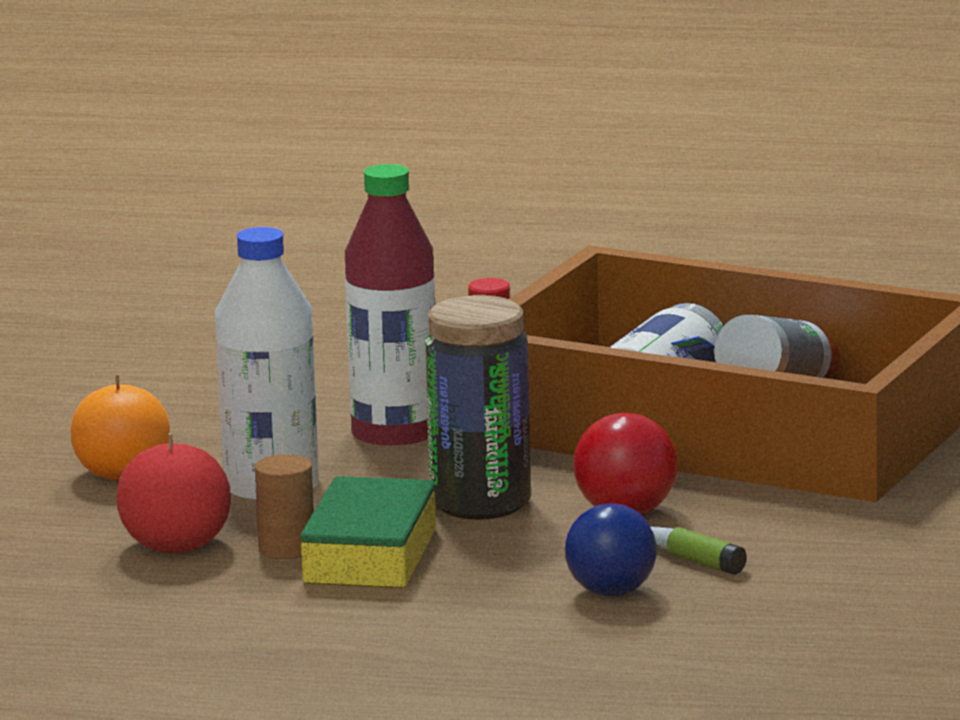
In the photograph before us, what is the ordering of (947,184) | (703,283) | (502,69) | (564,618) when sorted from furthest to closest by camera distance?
(502,69) → (947,184) → (703,283) → (564,618)

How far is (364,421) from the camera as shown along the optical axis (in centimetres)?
300.1

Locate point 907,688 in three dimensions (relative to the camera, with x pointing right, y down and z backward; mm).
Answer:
(249, 191, -2604)

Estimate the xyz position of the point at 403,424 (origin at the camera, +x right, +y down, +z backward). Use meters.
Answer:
(-0.051, 0.043, -2.995)

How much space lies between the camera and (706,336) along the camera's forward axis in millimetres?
3037

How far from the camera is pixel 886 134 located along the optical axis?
3.638 m

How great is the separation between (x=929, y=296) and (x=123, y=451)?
1.831 ft

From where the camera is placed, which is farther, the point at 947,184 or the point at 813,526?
the point at 947,184

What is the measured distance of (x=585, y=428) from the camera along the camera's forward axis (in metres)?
2.963

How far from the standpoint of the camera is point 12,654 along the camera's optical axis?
8.809ft

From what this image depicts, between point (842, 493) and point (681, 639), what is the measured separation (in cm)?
25.1

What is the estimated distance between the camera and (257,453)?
290.2 cm

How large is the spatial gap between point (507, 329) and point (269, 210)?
0.692 metres

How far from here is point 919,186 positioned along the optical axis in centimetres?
350.5

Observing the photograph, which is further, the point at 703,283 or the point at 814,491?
the point at 703,283

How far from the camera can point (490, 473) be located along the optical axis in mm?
2853

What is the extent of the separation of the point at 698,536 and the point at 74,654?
1.309ft
